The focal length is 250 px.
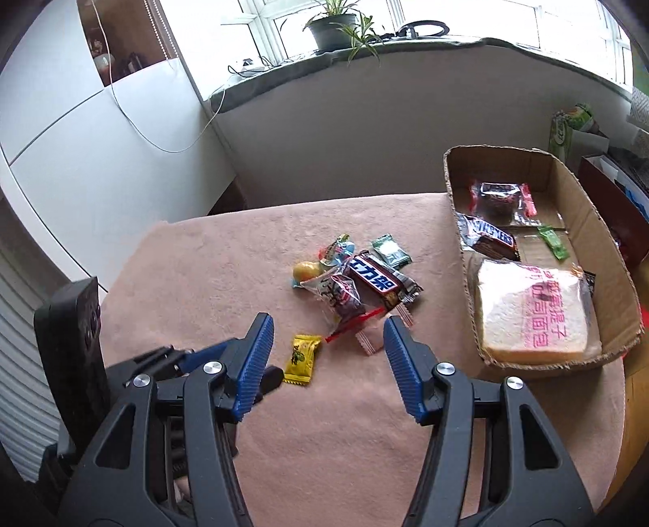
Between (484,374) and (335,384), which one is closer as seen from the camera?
(484,374)

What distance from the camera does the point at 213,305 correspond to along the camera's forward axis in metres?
0.283

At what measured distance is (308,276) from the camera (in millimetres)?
256

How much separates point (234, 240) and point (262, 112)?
0.517m

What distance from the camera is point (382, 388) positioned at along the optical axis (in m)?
0.173

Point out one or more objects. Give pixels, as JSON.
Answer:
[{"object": "open brown cardboard box", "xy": [609, 260]}]

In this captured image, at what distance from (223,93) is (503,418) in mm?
886

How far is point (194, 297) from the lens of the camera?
301 mm

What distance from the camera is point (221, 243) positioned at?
36.3 centimetres

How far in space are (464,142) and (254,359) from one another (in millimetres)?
774

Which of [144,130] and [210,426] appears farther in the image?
[144,130]

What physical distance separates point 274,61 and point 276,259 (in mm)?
1373

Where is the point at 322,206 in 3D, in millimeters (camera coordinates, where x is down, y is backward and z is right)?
(-70, -351, -4)

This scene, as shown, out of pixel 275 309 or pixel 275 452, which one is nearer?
pixel 275 452

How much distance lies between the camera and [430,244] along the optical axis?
10.00 inches

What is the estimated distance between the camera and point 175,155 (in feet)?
1.943

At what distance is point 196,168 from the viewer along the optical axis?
0.679 meters

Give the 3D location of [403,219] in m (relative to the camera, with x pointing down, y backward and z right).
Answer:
(-0.045, -0.291, 0.094)
